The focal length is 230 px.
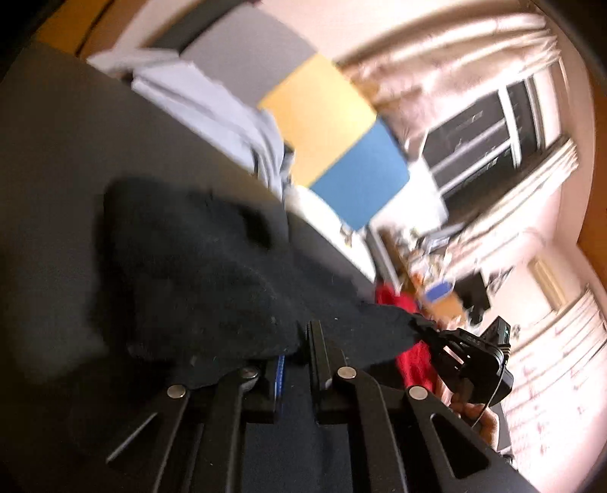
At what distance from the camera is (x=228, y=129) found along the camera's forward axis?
1.688 feet

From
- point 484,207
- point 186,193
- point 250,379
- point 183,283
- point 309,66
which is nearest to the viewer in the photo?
point 250,379

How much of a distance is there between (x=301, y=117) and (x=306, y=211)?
0.383 meters

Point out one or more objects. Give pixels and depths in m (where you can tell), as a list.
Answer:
- dark table (57,152)
- black garment (213,273): 0.131 m

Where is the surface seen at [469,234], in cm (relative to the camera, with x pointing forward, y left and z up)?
(154.3, -141.3, 24.4)

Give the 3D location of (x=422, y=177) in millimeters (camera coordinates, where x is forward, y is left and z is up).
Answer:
(1374, -852, 595)

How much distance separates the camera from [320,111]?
76.2 centimetres

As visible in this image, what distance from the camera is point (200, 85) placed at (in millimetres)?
467

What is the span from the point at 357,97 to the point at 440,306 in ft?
7.515

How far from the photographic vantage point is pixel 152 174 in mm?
178

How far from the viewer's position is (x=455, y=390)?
0.237 metres

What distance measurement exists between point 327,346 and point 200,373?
0.072m

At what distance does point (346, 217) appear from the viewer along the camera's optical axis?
1.101 m

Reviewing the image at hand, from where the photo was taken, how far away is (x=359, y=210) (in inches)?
43.14

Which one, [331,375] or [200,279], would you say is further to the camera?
[200,279]

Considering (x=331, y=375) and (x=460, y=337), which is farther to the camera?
(x=460, y=337)

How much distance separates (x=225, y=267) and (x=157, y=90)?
0.558 metres

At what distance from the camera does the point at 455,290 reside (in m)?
2.356
